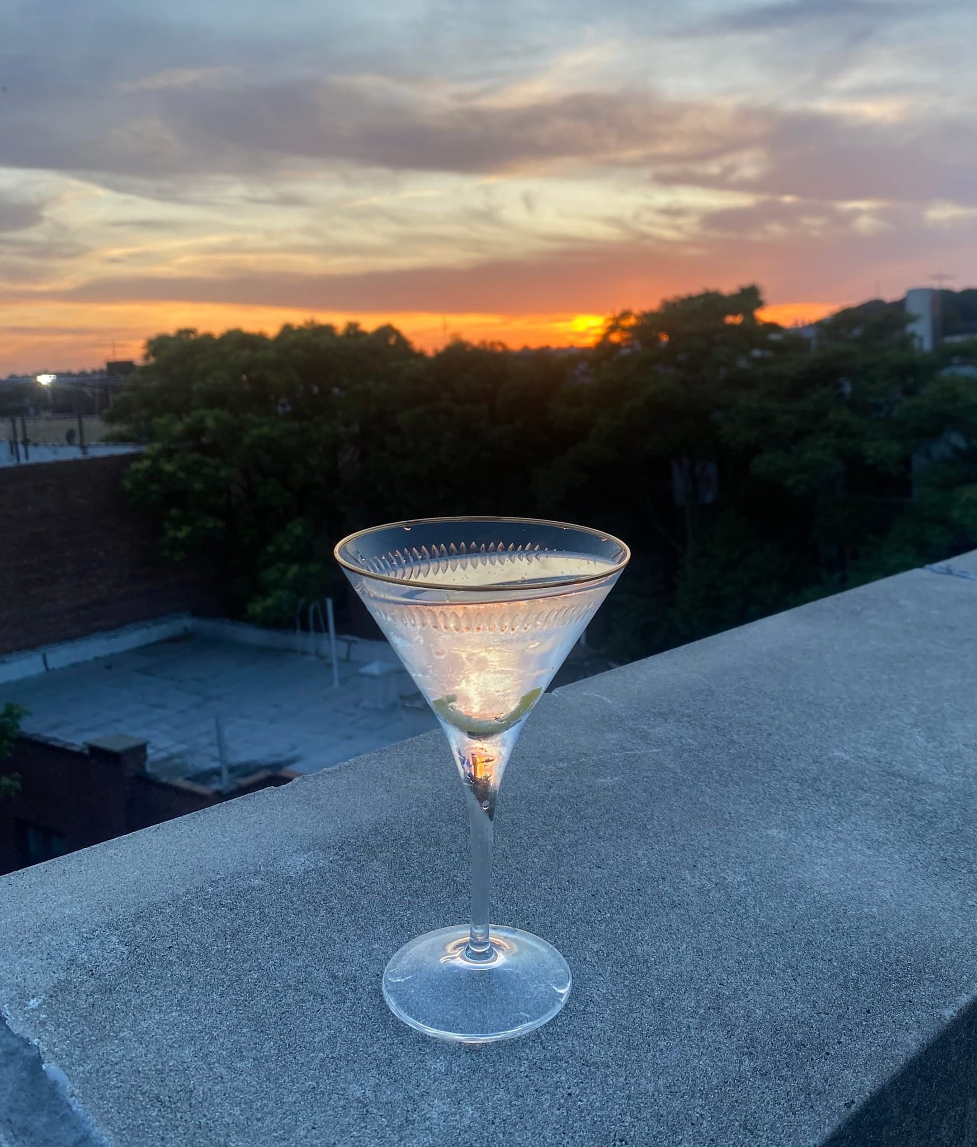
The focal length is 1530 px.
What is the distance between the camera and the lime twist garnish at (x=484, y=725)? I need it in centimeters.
54.3 centimeters
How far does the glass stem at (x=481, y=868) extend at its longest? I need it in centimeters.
6.4 centimeters
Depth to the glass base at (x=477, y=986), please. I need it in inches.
22.5 inches
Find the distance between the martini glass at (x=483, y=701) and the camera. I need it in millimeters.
535 millimeters
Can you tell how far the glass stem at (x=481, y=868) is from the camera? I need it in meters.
0.560 meters
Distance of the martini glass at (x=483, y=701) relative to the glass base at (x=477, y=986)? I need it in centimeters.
11.7 centimeters
